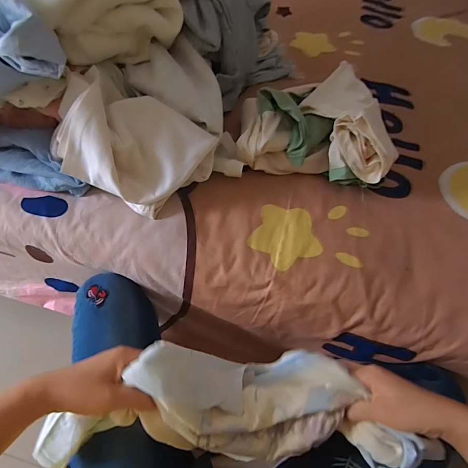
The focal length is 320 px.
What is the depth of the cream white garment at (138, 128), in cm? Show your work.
Edges: (154, 44), (153, 217)
Real size ≈ 27.0 cm
Size in the image = √((154 − 153)² + (217 − 44)²) = 173 px
Depth = focal length × real size ÷ size in the image = 320 × 27.0 ÷ 173 = 49.9 cm
